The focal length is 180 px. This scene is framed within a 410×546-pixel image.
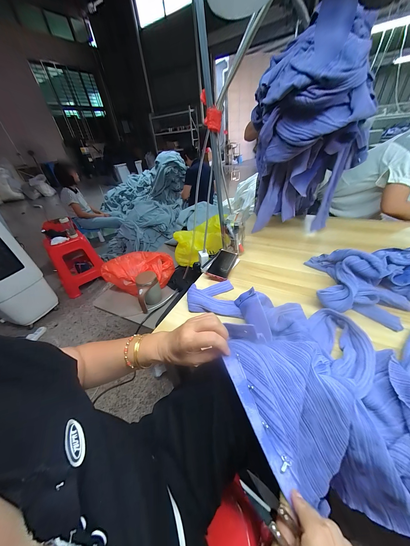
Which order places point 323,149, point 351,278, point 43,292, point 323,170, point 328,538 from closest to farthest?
1. point 328,538
2. point 351,278
3. point 323,149
4. point 323,170
5. point 43,292

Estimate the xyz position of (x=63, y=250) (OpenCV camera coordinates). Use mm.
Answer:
(-1239, -196, 1608)

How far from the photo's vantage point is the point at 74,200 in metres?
2.214

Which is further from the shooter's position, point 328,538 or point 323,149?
point 323,149

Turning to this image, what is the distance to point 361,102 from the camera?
0.506m

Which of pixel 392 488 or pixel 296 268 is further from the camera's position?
pixel 296 268

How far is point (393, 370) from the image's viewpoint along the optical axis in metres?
0.341

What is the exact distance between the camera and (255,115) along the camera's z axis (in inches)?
30.85

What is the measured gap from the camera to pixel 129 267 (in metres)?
0.879

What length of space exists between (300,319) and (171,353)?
13.08 inches

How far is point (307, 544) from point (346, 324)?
1.298ft

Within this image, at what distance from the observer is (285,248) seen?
2.585 ft

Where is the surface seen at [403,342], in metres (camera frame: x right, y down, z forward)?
(0.450, 0.158, 0.415)

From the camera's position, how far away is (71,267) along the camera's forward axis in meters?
1.847

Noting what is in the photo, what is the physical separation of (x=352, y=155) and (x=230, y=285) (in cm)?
65.4

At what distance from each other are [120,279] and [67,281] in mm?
1186

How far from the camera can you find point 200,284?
25.69 inches

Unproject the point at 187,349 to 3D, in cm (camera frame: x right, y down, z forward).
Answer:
(-2.6, 11.5, 27.5)

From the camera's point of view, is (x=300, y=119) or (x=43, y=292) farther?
(x=43, y=292)

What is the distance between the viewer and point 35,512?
123 millimetres

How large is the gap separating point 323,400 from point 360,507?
8.46 inches

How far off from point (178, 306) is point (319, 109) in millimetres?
720

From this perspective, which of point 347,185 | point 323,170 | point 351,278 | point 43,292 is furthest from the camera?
point 43,292
